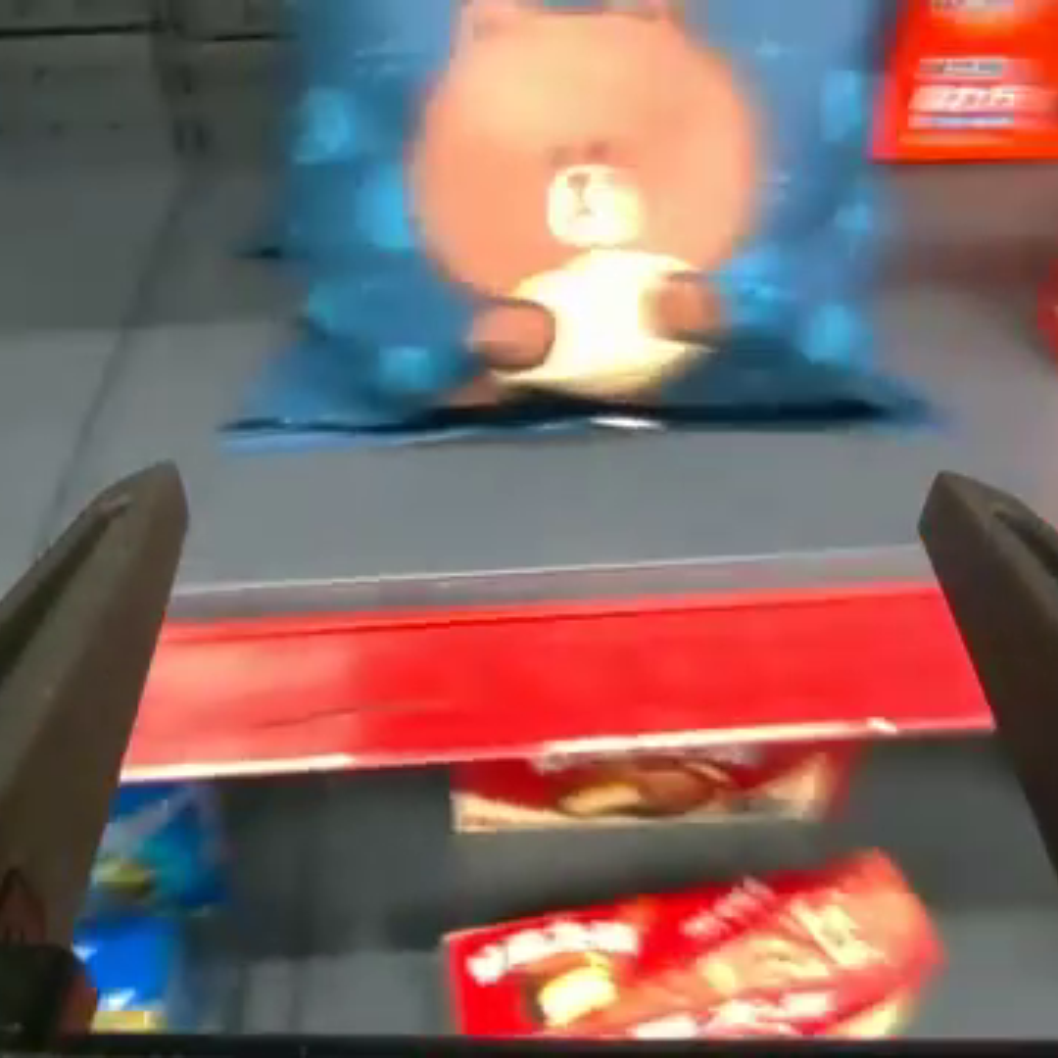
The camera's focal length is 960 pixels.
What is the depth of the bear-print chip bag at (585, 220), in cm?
25.8
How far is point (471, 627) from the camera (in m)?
0.241
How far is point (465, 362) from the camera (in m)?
0.257
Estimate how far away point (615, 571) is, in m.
0.244
